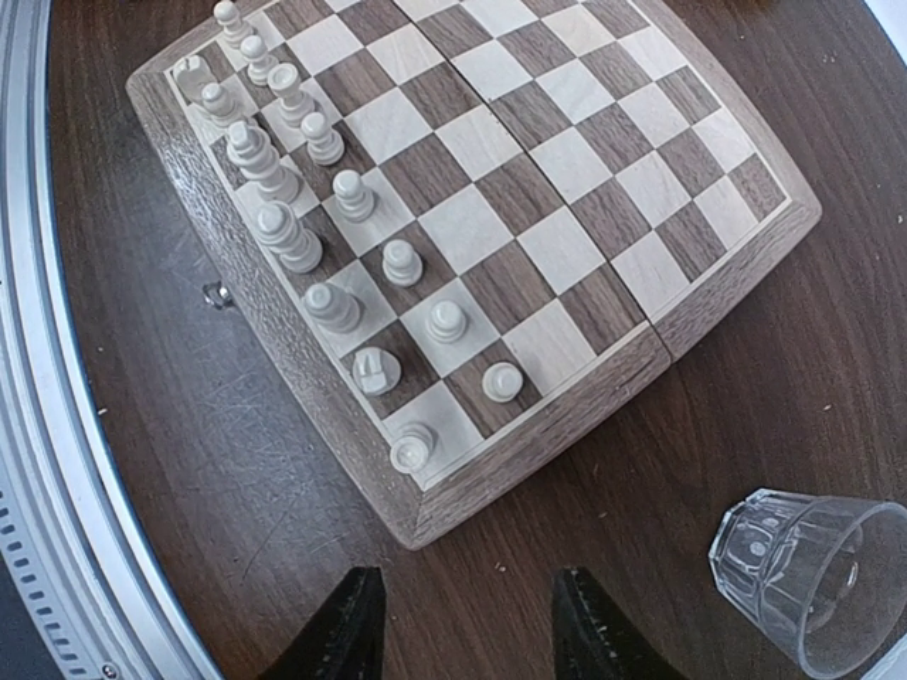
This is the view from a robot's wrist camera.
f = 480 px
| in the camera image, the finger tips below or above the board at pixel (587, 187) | below |
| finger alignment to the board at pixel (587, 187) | 5.5 cm right / 6.6 cm up |
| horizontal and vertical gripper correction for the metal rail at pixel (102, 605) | 20.7 cm left / 13.2 cm down |
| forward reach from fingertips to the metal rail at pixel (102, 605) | 5.2 cm |
